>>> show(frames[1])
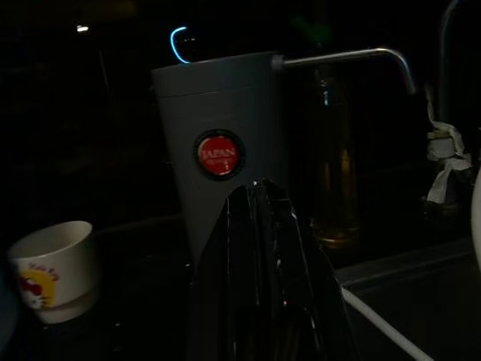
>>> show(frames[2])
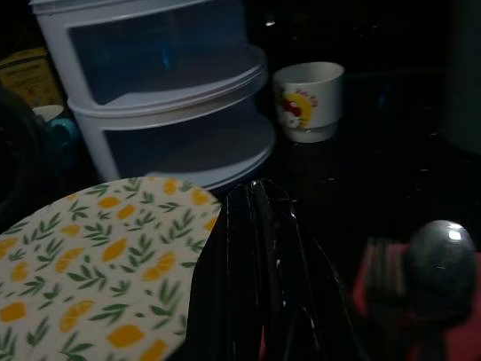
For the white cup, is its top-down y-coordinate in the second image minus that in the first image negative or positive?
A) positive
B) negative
B
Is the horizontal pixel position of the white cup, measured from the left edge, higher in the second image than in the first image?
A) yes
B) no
A
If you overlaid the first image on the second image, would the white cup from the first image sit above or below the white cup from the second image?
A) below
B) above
A
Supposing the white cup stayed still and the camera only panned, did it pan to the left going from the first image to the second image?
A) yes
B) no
A
